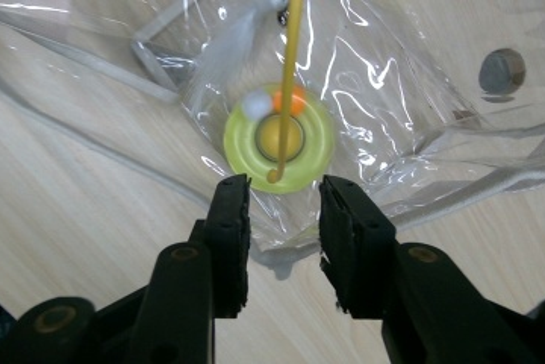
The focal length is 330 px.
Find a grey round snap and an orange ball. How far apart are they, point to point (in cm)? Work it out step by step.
Grey round snap: pixel (503, 70), depth ≈ 31.9 cm
Orange ball: pixel (300, 97), depth ≈ 26.4 cm
Gap in the image plane ≈ 21.0 cm
Depth gap = 31.9 − 26.4 = 5.5 cm
Distance = √(gap in the image plane² + depth gap²) = √(21.0² + 5.5²) = 21.7 cm
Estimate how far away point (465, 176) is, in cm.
33.1
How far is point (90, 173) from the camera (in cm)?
29.5
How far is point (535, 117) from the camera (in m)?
0.330
